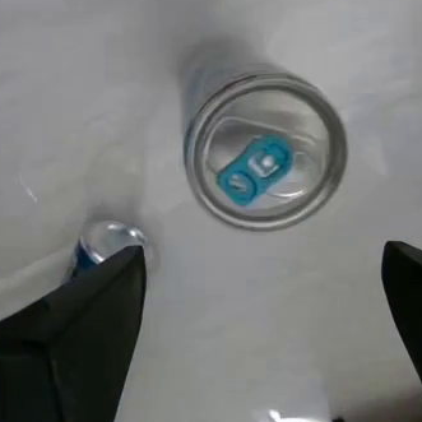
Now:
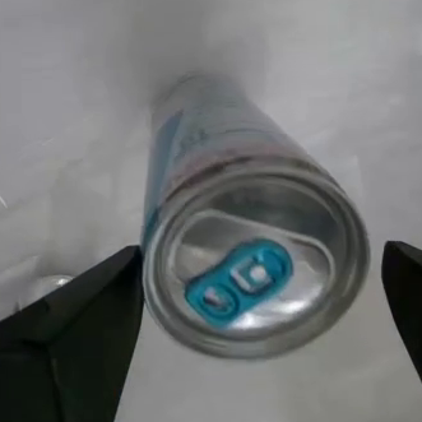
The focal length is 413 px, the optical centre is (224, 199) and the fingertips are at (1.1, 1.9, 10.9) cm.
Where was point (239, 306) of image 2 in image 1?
[256, 188]
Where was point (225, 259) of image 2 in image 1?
[243, 152]
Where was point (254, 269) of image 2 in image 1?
[265, 158]
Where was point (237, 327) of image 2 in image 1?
[256, 206]
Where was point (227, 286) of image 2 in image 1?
[246, 172]
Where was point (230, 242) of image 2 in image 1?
[246, 139]
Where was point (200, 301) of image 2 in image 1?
[229, 186]
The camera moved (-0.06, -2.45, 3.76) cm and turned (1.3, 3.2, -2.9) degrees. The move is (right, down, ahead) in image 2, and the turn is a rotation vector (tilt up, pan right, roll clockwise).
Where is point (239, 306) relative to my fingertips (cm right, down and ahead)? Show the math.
Same point in image 1: (256, 188)
Lens distortion: small
Without the rotation = (256, 188) rotated by (-1.3, -3.2, 2.9) degrees = (233, 198)
Shift in y = 198 - 306 = -108 px
Pixels from centre = 198 - 199 = -1 px
Depth = (focal length * move down - pixels from centre * move ahead) / shift = (413 * (-2.45) - (-1) * 3.76) / (-108) = (-1011.85 - (-3.76)) / (-108) = -1008.09 / (-108) = 9.3 cm
Right of the camera = (x - centre x) * depth / focal length = (239 - 224) * 9.3 / 413 = 0.3 cm
Down from the camera = (y - centre y) * depth / focal length = (306 - 199) * 9.3 / 413 = 2.4 cm
From the fingertips = (right, down, depth) - fingertips = (0.3, 2.4, 9.3) - (1.1, 1.9, 10.9) = (-0.8, 0.5, -1.6) cm
Between the fingers? yes
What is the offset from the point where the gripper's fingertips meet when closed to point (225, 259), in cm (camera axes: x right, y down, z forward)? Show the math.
Same point in image 1: (243, 152)
Lens distortion: small
Without the rotation = (243, 152) rotated by (-1.3, -3.2, 2.9) degrees = (222, 162)
Shift in y = 162 - 259 = -97 px
Pixels from centre = 162 - 199 = -37 px
Depth = (focal length * move down - pixels from centre * move ahead) / shift = (413 * (-2.45) - (-37) * 3.76) / (-97) = (-1011.85 - (-139.12)) / (-97) = -872.73 / (-97) = 9.0 cm
Right of the camera = (x - centre x) * depth / focal length = (225 - 224) * 9.0 / 413 = 0.0 cm
Down from the camera = (y - centre y) * depth / focal length = (259 - 199) * 9.0 / 413 = 1.3 cm
From the fingertips = (right, down, depth) - fingertips = (0.0, 1.3, 9.0) - (1.1, 1.9, 10.9) = (-1.1, -0.6, -1.9) cm
Between the fingers? maybe
